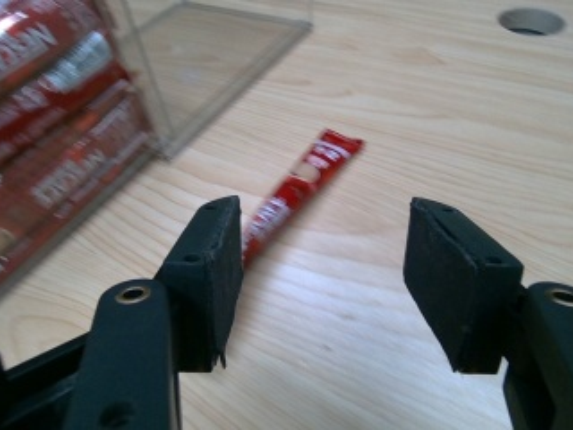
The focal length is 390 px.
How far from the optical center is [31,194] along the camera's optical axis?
179mm

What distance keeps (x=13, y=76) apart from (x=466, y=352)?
0.186 m

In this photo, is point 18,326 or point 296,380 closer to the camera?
point 296,380

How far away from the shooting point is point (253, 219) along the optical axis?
18.1cm

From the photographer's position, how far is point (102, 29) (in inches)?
7.26

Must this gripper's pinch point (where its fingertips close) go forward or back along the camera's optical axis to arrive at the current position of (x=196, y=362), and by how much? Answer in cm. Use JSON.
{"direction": "back", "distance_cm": 3.3}

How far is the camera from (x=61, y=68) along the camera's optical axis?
0.173 metres

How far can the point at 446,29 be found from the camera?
12.39 inches

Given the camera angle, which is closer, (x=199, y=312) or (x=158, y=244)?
(x=199, y=312)

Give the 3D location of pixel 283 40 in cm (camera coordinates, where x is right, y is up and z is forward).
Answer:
(-0.2, 13.7, 30.4)

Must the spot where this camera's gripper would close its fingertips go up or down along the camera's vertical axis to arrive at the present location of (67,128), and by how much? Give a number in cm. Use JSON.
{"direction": "up", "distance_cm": 4.7}

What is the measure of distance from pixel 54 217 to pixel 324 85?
19.1 centimetres

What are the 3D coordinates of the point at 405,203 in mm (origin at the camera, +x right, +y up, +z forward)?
(62, 6, 202)

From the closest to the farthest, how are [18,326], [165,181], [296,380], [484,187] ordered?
[296,380] → [18,326] → [484,187] → [165,181]

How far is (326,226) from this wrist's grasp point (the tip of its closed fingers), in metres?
0.085

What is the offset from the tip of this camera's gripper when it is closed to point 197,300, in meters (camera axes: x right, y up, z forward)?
(-0.028, -0.010, -0.037)

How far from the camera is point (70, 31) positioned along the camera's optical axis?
17.3 centimetres

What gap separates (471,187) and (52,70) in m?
0.209

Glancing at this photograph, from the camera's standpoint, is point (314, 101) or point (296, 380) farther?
point (314, 101)

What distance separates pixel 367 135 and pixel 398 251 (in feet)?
0.285

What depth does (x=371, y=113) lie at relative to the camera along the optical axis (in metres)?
0.253

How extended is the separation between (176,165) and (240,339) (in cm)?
11.9

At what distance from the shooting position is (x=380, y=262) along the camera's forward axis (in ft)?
0.592

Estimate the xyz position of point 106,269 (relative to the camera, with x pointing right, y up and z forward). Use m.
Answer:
(-0.088, -0.027, 0.192)

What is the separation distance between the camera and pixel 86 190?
0.676 ft

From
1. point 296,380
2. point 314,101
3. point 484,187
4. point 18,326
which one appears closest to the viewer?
point 296,380

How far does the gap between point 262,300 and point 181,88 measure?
0.181m
